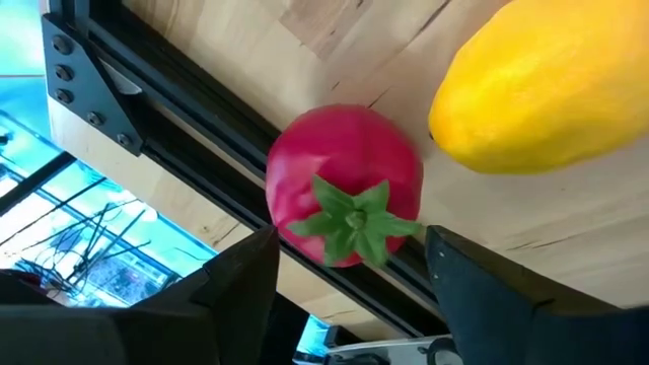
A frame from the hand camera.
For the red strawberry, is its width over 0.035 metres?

yes

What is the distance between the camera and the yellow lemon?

approx. 0.08 metres

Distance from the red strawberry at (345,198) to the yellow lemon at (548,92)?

approx. 0.06 metres

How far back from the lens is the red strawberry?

approx. 0.11 metres

